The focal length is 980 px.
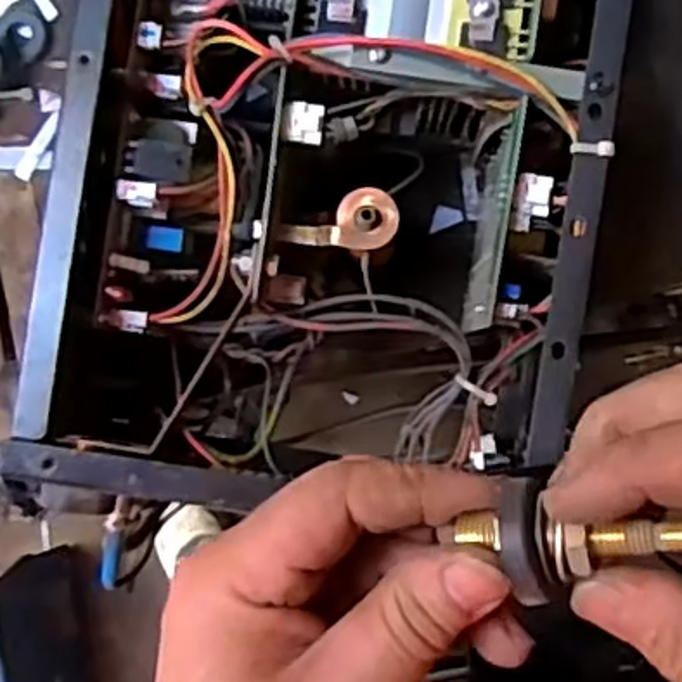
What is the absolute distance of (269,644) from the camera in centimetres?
23.3

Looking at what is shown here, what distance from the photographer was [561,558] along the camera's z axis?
23.1 cm

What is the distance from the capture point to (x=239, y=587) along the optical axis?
0.765 ft

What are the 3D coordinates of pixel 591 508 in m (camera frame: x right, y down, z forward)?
(0.055, 0.037, 0.216)

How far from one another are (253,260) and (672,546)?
216mm

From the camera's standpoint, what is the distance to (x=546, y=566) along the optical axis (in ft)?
0.758

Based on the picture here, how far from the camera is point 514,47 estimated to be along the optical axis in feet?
1.305

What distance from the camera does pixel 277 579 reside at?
234 mm

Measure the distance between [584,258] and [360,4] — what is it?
0.137 meters

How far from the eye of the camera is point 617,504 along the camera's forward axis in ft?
0.701

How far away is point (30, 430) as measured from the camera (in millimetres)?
374

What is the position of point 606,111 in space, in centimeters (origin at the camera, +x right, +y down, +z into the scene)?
(10.5, -9.1, 38.9)

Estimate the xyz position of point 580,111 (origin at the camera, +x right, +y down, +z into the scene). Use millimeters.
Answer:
(95, -91, 390)

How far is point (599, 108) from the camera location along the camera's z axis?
38.9 cm
